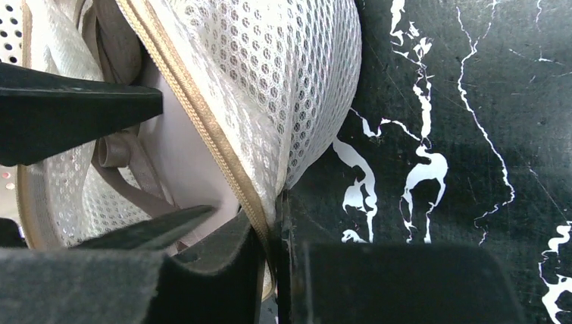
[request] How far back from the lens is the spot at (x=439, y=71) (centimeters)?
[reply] Roughly 15 cm.
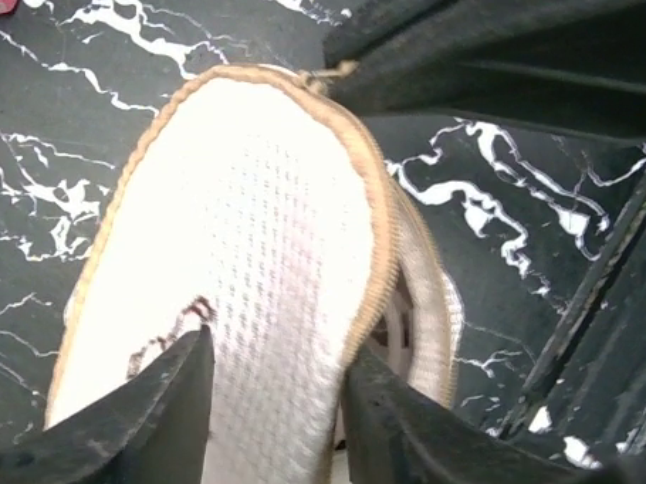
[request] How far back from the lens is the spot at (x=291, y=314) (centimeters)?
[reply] Roughly 14 cm.
